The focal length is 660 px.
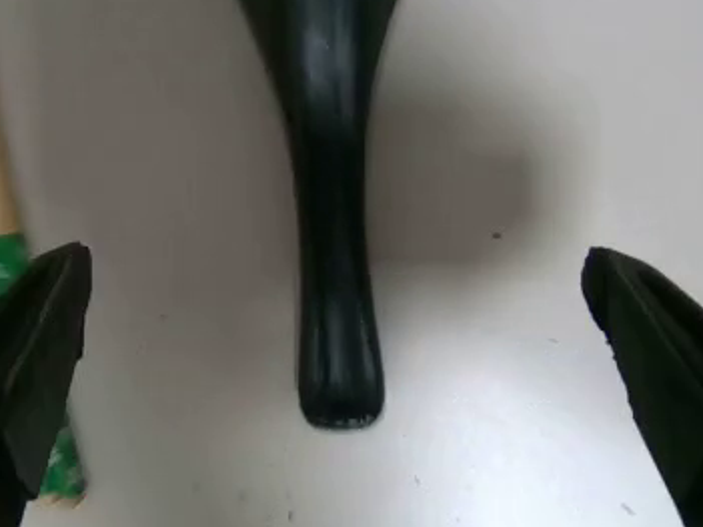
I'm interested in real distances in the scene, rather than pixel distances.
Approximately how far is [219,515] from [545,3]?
0.16 meters

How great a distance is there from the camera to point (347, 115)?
14.9 centimetres

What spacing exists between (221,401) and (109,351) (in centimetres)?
3.3

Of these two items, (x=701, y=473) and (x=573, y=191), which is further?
(x=573, y=191)

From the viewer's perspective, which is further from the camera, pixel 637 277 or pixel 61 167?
pixel 61 167

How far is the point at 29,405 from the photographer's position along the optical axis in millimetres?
90

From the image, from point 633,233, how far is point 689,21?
5.3 centimetres

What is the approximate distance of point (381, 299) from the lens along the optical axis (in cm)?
16.9

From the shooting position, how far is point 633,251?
17.3 centimetres

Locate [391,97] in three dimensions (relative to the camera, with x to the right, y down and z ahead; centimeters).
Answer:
(0.9, -4.1, 16.4)

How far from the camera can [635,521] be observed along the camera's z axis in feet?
0.59

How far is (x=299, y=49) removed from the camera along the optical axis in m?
0.14

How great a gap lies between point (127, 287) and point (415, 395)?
8.1cm

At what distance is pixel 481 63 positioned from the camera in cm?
16.6

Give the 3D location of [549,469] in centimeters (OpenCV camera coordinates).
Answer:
(5.2, 5.5, 17.7)

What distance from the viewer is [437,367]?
0.17 metres

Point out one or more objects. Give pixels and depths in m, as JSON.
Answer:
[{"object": "black spoon", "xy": [333, 161], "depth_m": 0.150}]
